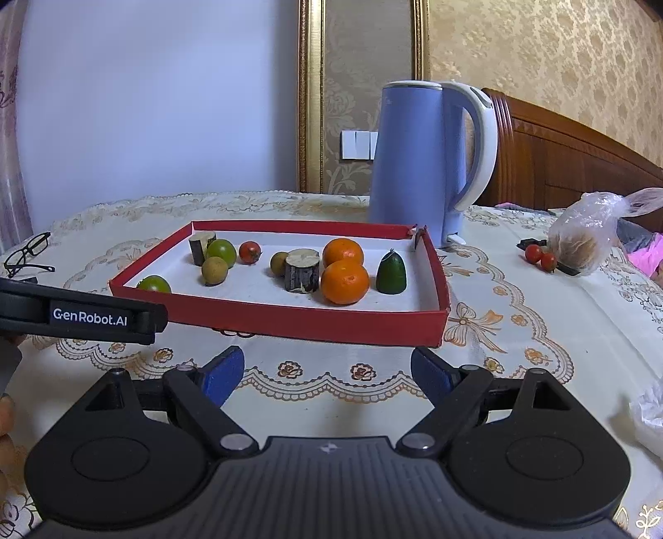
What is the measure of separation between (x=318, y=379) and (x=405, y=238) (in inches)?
9.47

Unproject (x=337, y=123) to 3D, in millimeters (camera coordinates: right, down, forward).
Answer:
(26, -462, 856)

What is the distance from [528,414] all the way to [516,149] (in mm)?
1138

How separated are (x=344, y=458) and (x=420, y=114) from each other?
40.3 centimetres

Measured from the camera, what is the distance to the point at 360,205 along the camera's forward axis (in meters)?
0.602

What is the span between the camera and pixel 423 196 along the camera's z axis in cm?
39.1

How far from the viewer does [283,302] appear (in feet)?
0.964

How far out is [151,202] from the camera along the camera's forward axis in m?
0.671

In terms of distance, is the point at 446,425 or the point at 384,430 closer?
the point at 446,425

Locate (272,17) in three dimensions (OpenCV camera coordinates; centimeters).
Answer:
(-18.3, -84.7, 73.9)

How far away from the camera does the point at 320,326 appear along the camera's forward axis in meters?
0.233

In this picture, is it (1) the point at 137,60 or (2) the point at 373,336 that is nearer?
(2) the point at 373,336

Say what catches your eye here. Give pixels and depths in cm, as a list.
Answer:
- plastic bag [589, 236]: 30.4 cm
- blue kettle [419, 166]: 37.7 cm

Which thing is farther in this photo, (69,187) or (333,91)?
(69,187)

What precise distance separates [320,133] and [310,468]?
0.927 m

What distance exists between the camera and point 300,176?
907 millimetres

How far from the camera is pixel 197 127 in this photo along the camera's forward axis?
885 millimetres

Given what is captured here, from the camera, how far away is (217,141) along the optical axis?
3.008 ft
